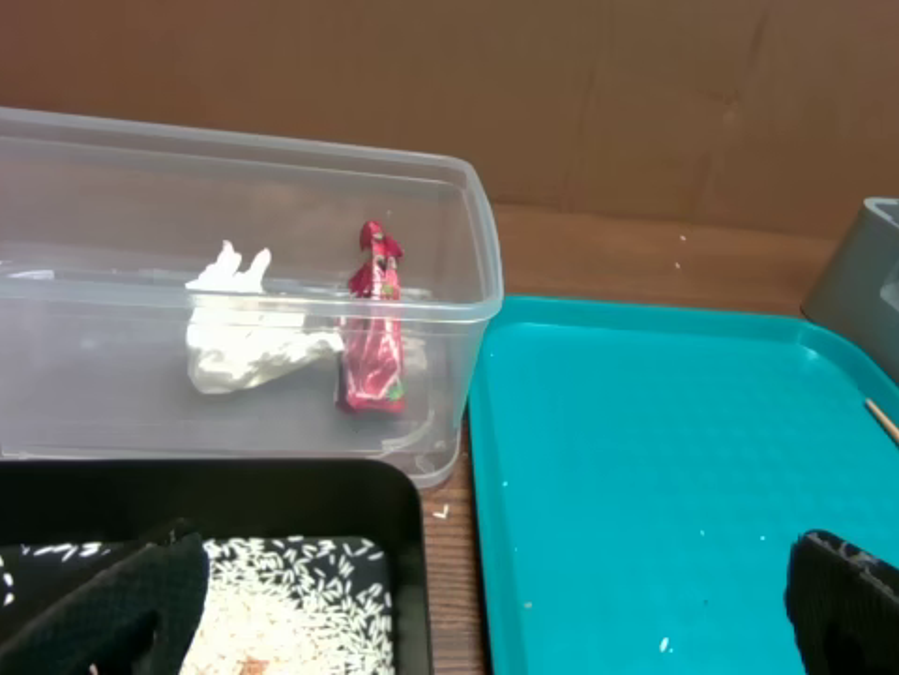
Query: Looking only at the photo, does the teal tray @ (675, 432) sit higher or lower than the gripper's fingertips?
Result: higher
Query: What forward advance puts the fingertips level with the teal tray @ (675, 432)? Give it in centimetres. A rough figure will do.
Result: 24
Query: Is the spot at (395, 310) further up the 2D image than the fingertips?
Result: yes
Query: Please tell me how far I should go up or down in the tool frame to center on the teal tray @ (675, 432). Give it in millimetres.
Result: 140 down
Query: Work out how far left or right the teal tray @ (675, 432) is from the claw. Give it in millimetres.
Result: 106 to the right
